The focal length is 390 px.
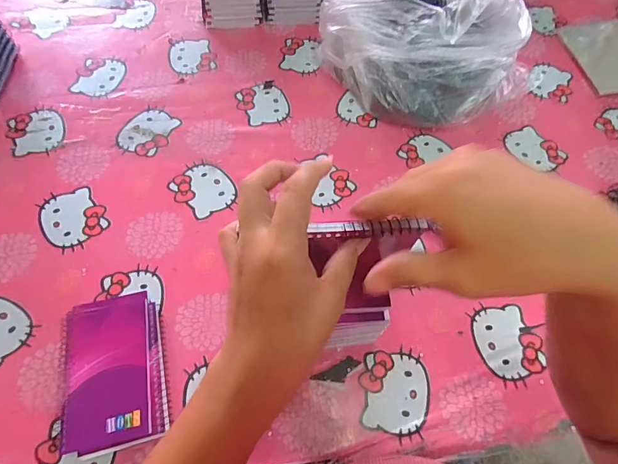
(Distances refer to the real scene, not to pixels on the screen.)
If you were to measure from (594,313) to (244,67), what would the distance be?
0.57 meters

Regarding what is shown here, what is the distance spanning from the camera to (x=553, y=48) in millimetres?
657

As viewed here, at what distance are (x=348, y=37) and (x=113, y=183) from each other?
0.37m

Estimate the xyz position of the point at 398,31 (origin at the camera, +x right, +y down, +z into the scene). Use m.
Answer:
(0.120, -0.272, 0.512)

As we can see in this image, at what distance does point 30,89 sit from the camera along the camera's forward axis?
0.57 m

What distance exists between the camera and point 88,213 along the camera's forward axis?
49.2 cm

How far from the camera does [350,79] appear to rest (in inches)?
23.32

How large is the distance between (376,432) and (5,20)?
2.704 ft

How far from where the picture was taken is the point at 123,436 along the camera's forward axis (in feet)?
1.26

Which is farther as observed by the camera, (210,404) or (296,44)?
(296,44)

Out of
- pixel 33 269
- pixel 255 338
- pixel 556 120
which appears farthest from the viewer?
pixel 556 120

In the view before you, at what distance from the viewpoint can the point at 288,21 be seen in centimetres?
64.7

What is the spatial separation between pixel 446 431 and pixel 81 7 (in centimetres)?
83.4

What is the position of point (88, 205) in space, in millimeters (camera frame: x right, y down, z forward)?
(-283, -35, 498)

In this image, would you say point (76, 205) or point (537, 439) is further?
point (76, 205)

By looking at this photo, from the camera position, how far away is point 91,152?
52.9cm

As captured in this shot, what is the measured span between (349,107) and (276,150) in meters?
0.14

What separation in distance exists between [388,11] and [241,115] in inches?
9.83

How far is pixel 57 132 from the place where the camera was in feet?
1.78

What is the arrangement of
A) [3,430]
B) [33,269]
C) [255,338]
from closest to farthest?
[255,338] → [3,430] → [33,269]

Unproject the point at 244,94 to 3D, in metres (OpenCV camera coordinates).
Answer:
(-0.099, -0.212, 0.585)

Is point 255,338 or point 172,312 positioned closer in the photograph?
point 255,338

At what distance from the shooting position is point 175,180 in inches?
20.34
